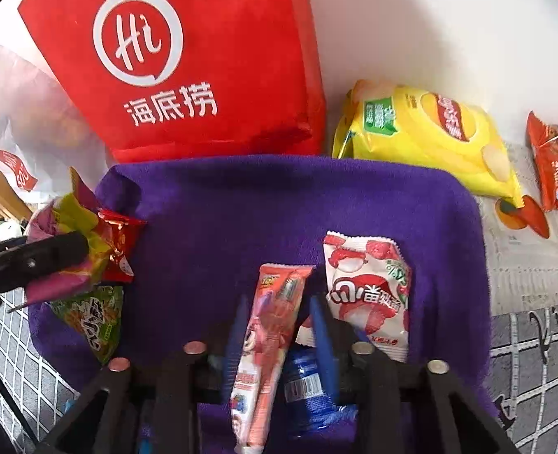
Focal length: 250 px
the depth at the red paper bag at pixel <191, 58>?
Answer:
approximately 5 inches
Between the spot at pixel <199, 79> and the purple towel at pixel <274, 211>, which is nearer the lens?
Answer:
the spot at pixel <199, 79>
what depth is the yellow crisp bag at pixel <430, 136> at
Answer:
approximately 7 inches
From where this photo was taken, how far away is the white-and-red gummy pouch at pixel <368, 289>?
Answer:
approximately 5 inches
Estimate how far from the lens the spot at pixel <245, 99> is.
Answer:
approximately 6 inches
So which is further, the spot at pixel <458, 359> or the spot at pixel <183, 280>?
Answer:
the spot at pixel <183, 280>
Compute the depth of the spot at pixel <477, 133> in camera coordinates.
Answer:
approximately 7 inches
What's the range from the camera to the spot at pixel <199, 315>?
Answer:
approximately 6 inches
